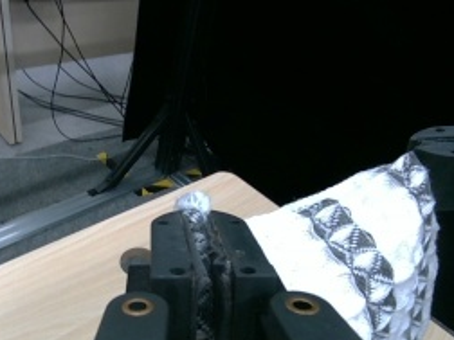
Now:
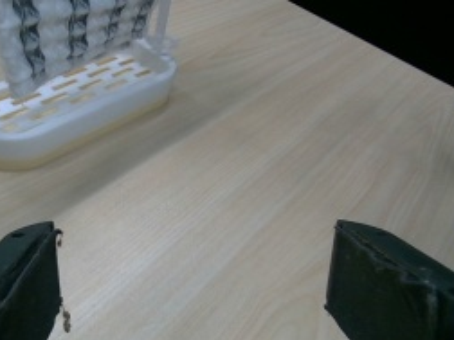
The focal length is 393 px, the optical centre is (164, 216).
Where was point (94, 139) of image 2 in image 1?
out of view
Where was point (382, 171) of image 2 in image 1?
out of view
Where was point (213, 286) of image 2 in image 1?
out of view
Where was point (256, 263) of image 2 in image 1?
out of view
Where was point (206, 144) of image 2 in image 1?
out of view
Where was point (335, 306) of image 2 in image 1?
on the gripper
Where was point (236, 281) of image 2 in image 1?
out of view
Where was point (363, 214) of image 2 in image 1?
out of view
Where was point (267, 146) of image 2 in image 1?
out of view
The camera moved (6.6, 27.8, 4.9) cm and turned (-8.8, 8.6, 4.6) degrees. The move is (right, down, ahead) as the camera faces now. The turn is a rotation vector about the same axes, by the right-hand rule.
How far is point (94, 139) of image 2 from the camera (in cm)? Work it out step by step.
Match in image 1: out of view, so can't triangulate
Depth ≈ 25.8 cm
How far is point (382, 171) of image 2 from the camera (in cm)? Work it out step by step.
Match in image 1: out of view, so can't triangulate
Depth ≈ 31.4 cm
